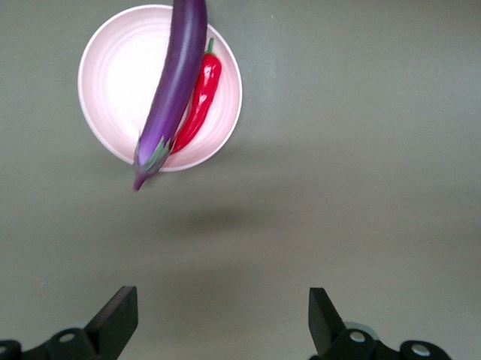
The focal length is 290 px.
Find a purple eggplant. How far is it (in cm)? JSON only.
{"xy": [175, 89], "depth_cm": 32.7}
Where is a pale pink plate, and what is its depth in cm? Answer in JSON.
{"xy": [121, 82], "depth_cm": 36.6}
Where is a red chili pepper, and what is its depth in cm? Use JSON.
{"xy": [198, 103], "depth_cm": 36.8}
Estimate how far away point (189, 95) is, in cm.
34.3
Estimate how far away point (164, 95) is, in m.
0.327
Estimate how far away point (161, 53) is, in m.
0.365
